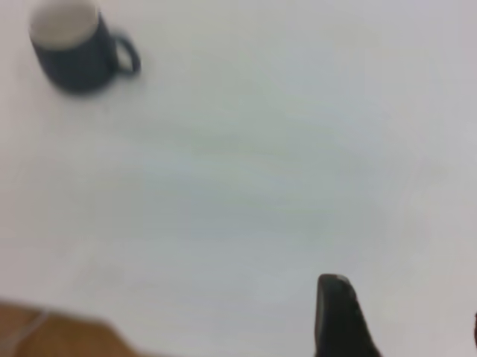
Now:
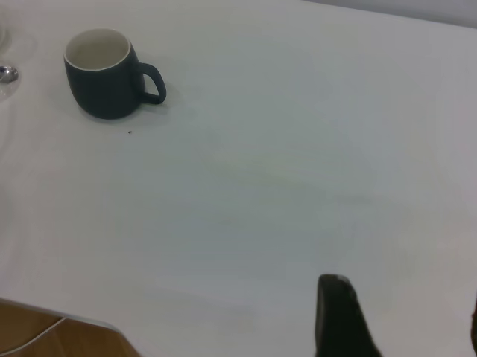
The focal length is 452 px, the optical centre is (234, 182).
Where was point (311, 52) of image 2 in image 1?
[291, 13]
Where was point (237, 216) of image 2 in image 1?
[220, 190]
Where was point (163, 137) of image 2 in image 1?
[140, 111]
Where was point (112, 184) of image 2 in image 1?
[89, 163]
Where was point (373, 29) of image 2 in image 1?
out of view
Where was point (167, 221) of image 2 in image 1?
[148, 198]
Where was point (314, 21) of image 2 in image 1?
out of view
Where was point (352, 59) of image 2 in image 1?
[334, 20]
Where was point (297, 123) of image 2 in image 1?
[278, 90]
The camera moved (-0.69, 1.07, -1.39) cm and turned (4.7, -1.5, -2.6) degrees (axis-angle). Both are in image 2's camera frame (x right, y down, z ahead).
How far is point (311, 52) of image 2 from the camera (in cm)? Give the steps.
Match in image 1: (291, 13)
Lens distortion: small
Corrected for the turn = (291, 13) rotated by (-4.7, 1.5, 2.6) degrees = (308, 56)
Disparity in y = 56 - 52 = 4 px, too small to triangulate
Estimated depth ≈ 65.2 cm
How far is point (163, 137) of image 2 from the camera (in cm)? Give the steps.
Match in image 1: (140, 111)
Lens distortion: small
Corrected for the turn = (140, 111) rotated by (-4.7, 1.5, 2.6) degrees = (156, 145)
Disparity in y = 145 - 137 = 8 px, too small to triangulate
Estimated depth ≈ 57.8 cm
